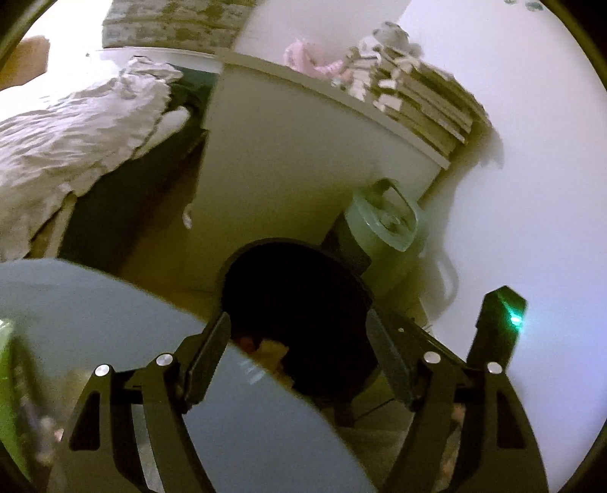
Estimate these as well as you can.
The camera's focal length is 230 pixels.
[request] How far off is pixel (333, 399) from whoever took this picture? A rough figure will do. Write numbers in words.
[reply] twenty-four centimetres
[request] How far off is pixel (150, 168) from whoever took this picture? A rough figure will do. Write numbers in words.
[reply] sixty-eight centimetres
[request] How far off is pixel (362, 288) from whoever took this picture? A rough figure will do. Write numbers in words.
[reply] forty centimetres
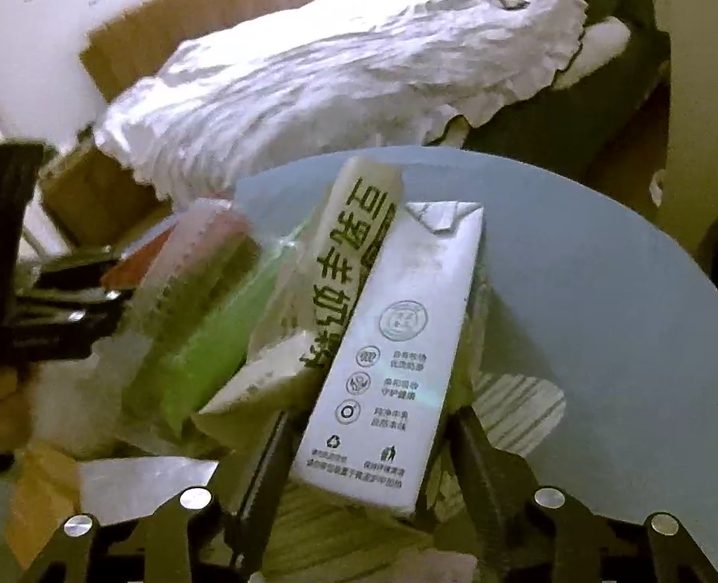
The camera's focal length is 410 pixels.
[request] How far off is pixel (405, 536) from whoever took this picture? A rough figure will do. Write numbers in words.
[reply] fourteen centimetres
[request] How far off is pixel (80, 29) from whoever took this picture? A rough figure will do. Write numbers in words.
[reply] one hundred forty-nine centimetres
[request] How far off is pixel (539, 39) from whoever took this picture? A rough figure will do. Write numbers in words.
[reply] sixty-seven centimetres
